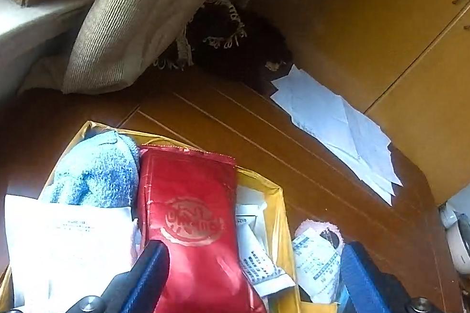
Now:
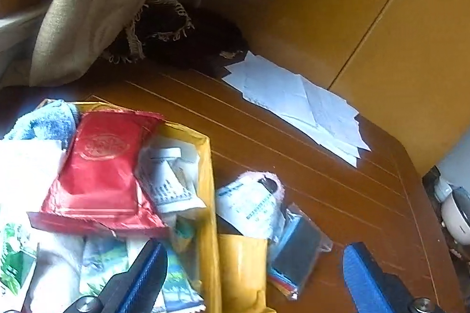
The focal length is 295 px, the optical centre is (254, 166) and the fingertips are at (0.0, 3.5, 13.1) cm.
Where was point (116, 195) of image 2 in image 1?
[224, 298]
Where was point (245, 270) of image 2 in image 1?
out of view
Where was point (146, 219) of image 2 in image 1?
out of view
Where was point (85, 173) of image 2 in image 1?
[178, 265]
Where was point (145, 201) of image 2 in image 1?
[258, 305]
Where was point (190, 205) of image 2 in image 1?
[281, 284]
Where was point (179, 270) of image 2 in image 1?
out of view
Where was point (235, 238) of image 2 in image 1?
[308, 306]
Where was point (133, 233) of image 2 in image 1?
out of view
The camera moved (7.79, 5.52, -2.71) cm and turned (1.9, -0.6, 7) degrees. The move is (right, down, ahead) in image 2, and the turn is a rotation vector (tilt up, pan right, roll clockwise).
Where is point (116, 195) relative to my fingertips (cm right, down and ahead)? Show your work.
Match in image 1: (224, 298)
Lens distortion: too large to triangulate
Estimated depth ≈ 16.3 cm
Right of the camera ≈ -8.3 cm
Down from the camera ≈ 1.8 cm
From the fingertips = (right, down, depth) − fingertips = (-8.3, 1.8, 16.3) − (0.0, 3.5, 13.1) = (-8.3, -1.7, 3.2) cm
If I closed now, would that point be between the fingertips? no
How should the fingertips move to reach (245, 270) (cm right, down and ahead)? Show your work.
Match in image 1: out of view, so can't triangulate
Estimated depth ≈ 22.9 cm
Right of the camera ≈ -0.8 cm
Down from the camera ≈ 8.5 cm
From the fingertips = (right, down, depth) − fingertips = (-0.8, 8.5, 22.9) − (0.0, 3.5, 13.1) = (-0.8, 5.0, 9.8) cm
If I closed now, would that point be between the fingertips? no
